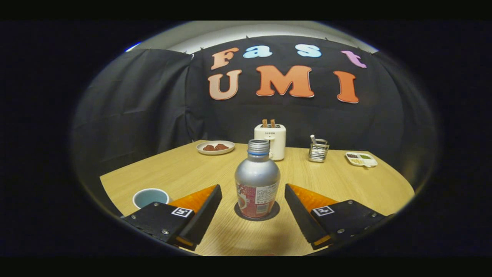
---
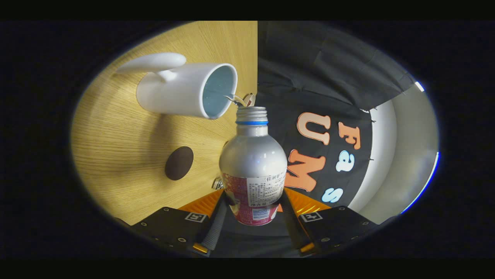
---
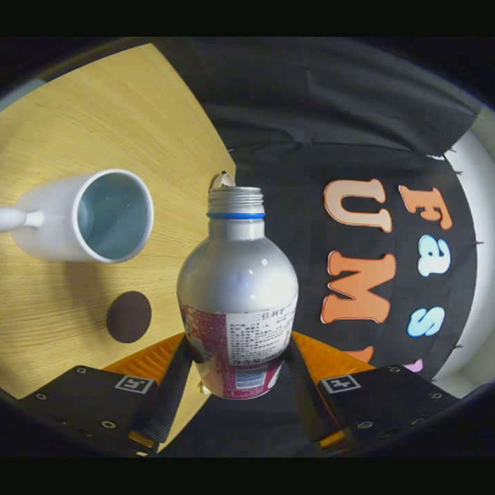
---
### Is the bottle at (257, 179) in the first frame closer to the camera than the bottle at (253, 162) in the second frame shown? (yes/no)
no

